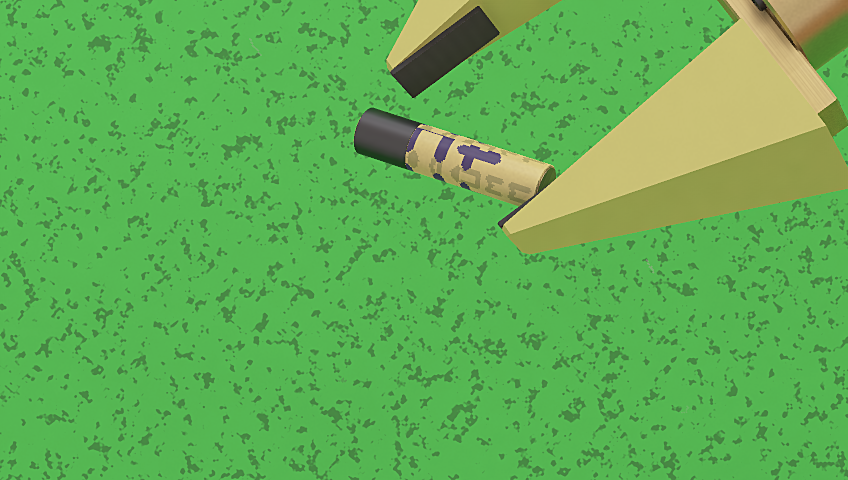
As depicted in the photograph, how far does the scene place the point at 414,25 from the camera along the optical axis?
2.059 ft

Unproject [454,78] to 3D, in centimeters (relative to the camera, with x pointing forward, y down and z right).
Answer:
(83.5, -4.6, 0.9)

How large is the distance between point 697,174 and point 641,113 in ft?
0.057

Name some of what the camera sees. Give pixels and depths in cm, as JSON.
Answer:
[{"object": "battery", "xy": [450, 157], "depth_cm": 62.2}]

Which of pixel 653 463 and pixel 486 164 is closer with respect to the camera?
pixel 486 164

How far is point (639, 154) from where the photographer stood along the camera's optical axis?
1.968 ft

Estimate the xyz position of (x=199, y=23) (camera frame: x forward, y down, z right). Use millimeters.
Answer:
(837, -62, -64)

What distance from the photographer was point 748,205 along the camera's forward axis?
0.620m

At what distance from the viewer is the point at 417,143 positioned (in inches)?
24.59

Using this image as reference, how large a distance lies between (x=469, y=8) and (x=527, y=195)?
4.3 cm

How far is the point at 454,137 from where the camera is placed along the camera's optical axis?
0.624 m

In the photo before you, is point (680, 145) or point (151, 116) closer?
point (680, 145)

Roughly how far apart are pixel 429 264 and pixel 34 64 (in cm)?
12.6

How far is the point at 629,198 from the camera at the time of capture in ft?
1.976

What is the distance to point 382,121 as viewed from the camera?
62.9 centimetres

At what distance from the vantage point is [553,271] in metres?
0.828

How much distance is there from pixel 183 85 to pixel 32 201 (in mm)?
54

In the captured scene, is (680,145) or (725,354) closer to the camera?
(680,145)
